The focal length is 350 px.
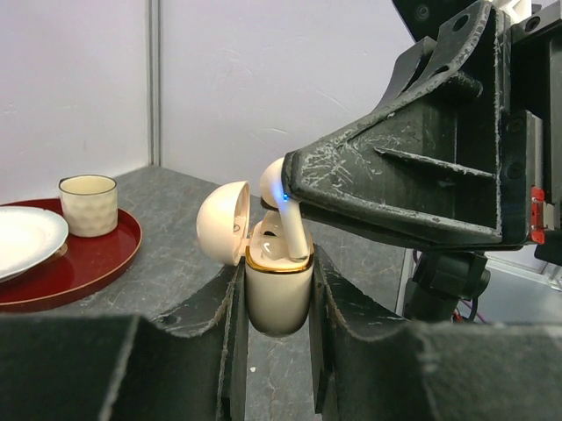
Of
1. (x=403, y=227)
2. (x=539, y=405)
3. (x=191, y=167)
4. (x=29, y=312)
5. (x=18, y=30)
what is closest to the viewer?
(x=539, y=405)

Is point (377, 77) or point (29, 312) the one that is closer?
point (29, 312)

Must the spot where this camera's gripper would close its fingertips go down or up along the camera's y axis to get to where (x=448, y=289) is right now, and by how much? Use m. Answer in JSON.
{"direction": "down", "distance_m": 0.085}

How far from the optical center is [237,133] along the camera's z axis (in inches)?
34.43

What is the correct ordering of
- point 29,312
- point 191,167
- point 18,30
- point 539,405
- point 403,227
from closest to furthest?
point 539,405, point 403,227, point 29,312, point 18,30, point 191,167

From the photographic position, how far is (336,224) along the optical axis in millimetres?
120

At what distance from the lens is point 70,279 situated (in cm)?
50.0

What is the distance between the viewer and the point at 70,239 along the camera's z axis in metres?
0.584

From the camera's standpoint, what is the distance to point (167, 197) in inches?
31.18

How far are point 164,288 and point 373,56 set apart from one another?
596 mm

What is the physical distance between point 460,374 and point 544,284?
2.780ft

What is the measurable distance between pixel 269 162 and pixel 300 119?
136 mm

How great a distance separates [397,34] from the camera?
0.674m

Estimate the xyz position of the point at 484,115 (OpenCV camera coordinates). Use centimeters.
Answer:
(7.6, -3.7, 13.1)

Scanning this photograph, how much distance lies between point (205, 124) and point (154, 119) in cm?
15.6

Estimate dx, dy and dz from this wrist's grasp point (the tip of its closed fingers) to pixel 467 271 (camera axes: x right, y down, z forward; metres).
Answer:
(0.237, 0.058, 0.293)

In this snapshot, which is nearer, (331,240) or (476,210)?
(476,210)

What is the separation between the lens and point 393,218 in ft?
0.362

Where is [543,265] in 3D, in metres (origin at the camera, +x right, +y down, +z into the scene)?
(0.545, 0.112, 0.718)

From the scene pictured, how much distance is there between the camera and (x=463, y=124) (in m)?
0.138

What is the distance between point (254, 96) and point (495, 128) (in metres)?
0.756

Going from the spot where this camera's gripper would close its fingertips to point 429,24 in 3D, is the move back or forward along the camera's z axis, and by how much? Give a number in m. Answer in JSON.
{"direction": "forward", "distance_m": 0.033}

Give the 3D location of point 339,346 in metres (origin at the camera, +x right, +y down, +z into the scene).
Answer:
(0.010, 0.025, 0.064)

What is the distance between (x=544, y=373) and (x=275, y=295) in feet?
0.268

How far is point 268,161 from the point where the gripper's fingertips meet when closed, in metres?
0.734

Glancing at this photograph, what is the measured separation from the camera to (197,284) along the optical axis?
0.537m

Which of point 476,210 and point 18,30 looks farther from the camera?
point 18,30
